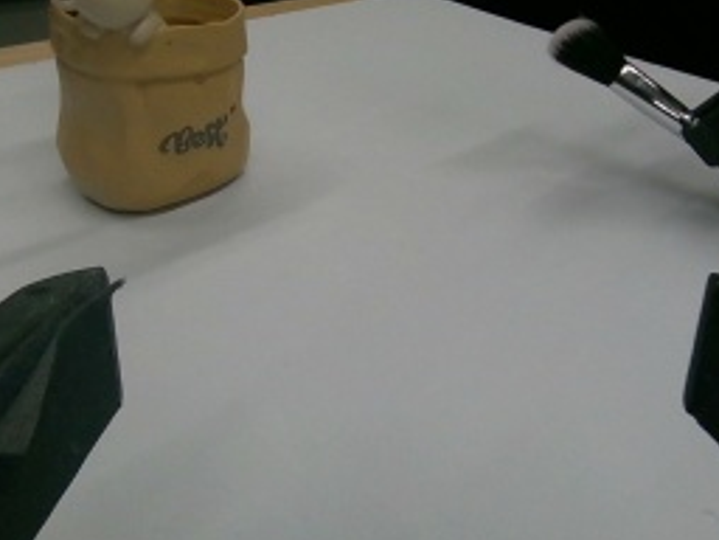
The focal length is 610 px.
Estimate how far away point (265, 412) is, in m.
0.186
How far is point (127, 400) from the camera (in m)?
0.185
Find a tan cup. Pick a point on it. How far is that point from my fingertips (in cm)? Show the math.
Where the fingertips would meet: at (393, 298), depth ≈ 11.2 cm
Tan cup: at (153, 108), depth ≈ 23.6 cm
Ahead = object depth - fingertip depth = 23.6 - 11.2 = 12.4 cm
Right of the fingertips ≈ -8.3 cm
Down from the fingertips ≈ -6.8 cm
Total distance = √(ahead² + right² + down²) = √(12.4² + (-8.3)² + (-6.8)²) = 16.4 cm
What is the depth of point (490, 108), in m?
0.393
